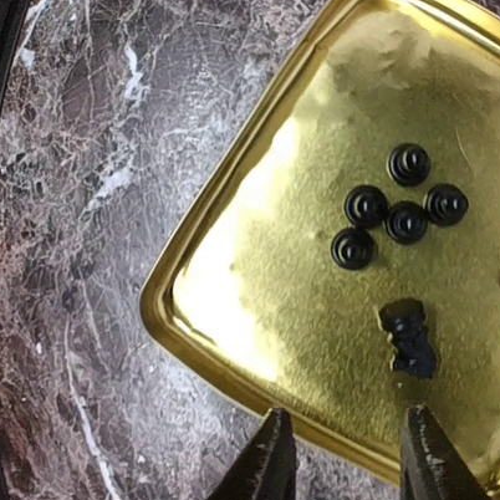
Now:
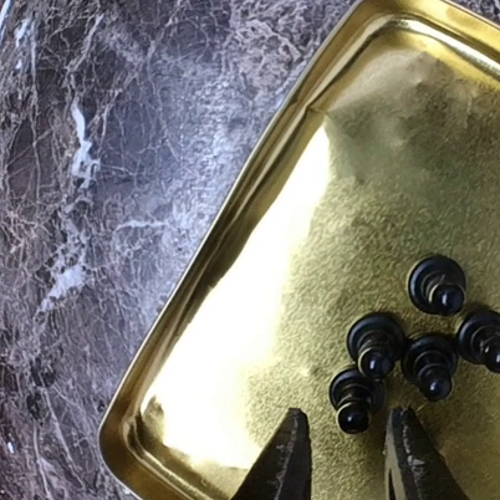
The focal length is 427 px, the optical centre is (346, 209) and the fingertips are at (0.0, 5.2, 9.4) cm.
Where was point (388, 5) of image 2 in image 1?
out of view
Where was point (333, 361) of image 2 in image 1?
[333, 225]
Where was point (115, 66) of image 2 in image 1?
[163, 17]
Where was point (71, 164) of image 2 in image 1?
[124, 90]
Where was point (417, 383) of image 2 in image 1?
[396, 240]
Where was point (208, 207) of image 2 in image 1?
[239, 115]
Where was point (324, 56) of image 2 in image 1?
[326, 11]
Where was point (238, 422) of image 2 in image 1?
[258, 282]
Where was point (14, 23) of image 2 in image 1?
out of view
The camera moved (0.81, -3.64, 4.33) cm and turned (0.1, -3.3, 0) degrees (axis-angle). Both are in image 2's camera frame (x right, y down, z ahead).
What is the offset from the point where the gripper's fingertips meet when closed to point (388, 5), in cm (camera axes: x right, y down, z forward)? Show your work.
Same point in image 1: out of view, so can't triangulate
Estimated depth ≈ 11.4 cm
Right of the camera ≈ 1.2 cm
Down from the camera ≈ -5.9 cm
From the fingertips = (right, down, depth) − fingertips = (1.2, -5.9, 11.4) − (0.0, 5.2, 9.4) = (1.2, -11.1, 2.0) cm
Between the fingers? no
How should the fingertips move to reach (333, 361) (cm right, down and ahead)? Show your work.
Same point in image 1: (333, 225)
Lens distortion: small
With the camera's turn undone = (333, 225) rotated by (-0.1, 3.3, 0) degrees = (358, 226)
Disparity in y = 226 − 361 = -135 px
Pixels from centre = 226 − 209 = 17 px
Depth = (focal length × move down − pixels from centre × move ahead) / disparity = (427 × (-3.64) − 17 × 4.33) / (-135) = (-1554.28 − 73.61) / (-135) = -1627.89 / (-135) = 12.1 cm
Right of the camera = (x − centre x) × depth / focal length = (333 − 346) × 12.1 / 427 = -0.4 cm
Down from the camera = (y − centre y) × depth / focal length = (361 − 209) × 12.1 / 427 = 4.3 cm
From the fingertips = (right, down, depth) − fingertips = (-0.4, 4.3, 12.1) − (0.0, 5.2, 9.4) = (-0.4, -0.9, 2.7) cm
Between the fingers? no
